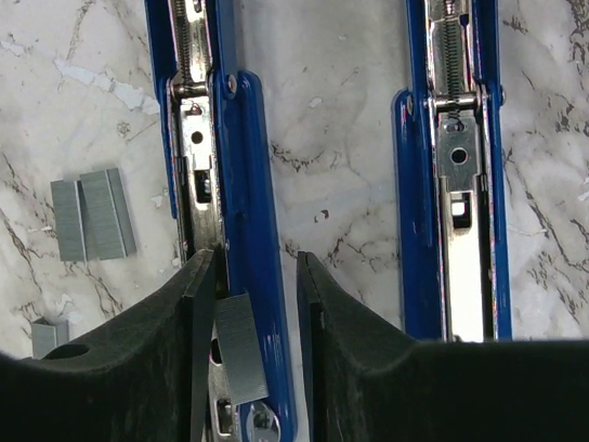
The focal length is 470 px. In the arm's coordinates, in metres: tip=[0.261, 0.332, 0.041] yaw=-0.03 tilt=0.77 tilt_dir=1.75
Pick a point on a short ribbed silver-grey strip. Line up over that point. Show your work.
Short ribbed silver-grey strip: pixel (102, 186)
Spot straight below the gripper: (270, 248)
Error right in the picture ~ -0.068 m
Error up in the picture ~ 0.021 m
Picture right, in the arm's axes = (cos(yaw), sin(yaw)) = (cos(-0.03), sin(-0.03)) = (1.000, -0.030)
Picture up, in the arm's axes = (-sin(yaw), cos(yaw)) = (0.030, 1.000)
Move = error right * picture right + error up * picture up = -0.068 * (1.000, -0.030) + 0.021 * (0.030, 1.000) = (-0.067, 0.023) m
Target = tip + move = (0.261, 0.332) + (-0.067, 0.023) = (0.194, 0.355) m
Length of the move = sqrt((-0.067)**2 + 0.023**2) = 0.071 m
Lined up before moving (within 0.02 m)? 0.071 >= 0.02, so no
